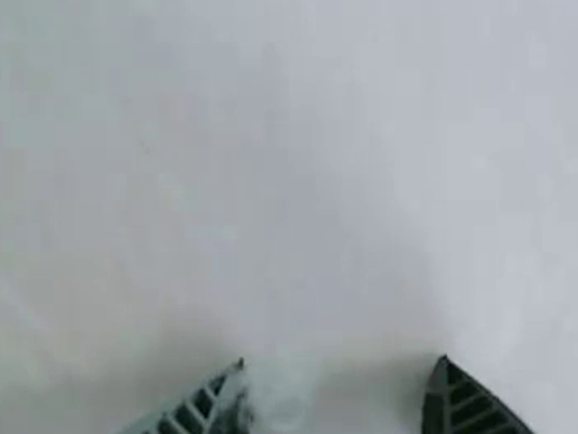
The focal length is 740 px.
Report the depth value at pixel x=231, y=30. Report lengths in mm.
147 mm

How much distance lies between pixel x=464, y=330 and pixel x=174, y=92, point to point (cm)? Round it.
8 cm

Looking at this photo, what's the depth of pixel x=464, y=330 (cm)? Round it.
15 cm

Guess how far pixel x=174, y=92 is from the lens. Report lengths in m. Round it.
0.15 m

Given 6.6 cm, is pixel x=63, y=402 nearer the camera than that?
no

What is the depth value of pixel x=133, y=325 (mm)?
150 mm

